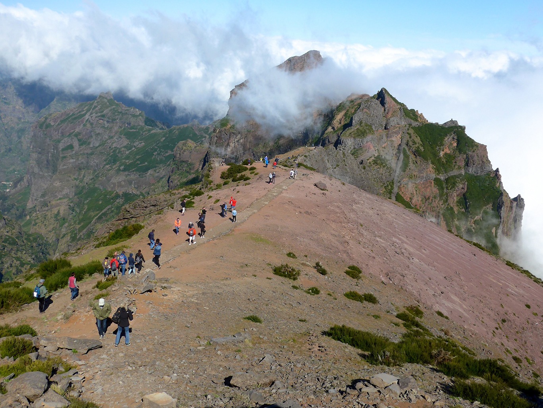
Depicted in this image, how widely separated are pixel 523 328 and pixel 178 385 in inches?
1975

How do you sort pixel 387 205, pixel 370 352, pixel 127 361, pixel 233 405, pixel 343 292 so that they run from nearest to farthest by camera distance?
1. pixel 233 405
2. pixel 127 361
3. pixel 370 352
4. pixel 343 292
5. pixel 387 205

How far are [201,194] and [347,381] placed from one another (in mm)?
49133

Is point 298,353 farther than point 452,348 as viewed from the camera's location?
No

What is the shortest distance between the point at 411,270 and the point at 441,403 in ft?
107

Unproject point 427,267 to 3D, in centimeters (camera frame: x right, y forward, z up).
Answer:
(2209, 4570, -897)

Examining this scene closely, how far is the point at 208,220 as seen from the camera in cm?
4062

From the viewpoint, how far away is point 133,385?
12041 millimetres

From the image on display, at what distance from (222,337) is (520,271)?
286 ft

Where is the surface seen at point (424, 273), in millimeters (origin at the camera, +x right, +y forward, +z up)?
(20652, 43386, -9322)

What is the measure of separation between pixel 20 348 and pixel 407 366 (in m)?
17.3

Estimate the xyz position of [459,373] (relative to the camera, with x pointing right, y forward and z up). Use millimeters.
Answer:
(8880, 15183, -7994)

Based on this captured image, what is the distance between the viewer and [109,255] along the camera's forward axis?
31.3m

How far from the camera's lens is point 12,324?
61.6ft

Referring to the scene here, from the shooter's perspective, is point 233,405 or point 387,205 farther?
point 387,205

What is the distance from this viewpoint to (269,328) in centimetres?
1912

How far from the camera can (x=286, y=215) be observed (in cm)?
4300

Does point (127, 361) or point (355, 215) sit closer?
point (127, 361)

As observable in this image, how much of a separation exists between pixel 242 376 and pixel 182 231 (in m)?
26.0

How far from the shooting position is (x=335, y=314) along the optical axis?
80.2 feet

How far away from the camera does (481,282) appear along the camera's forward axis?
1995 inches

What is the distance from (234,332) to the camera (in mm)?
17902

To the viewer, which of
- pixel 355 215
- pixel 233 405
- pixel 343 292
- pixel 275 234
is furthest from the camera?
pixel 355 215
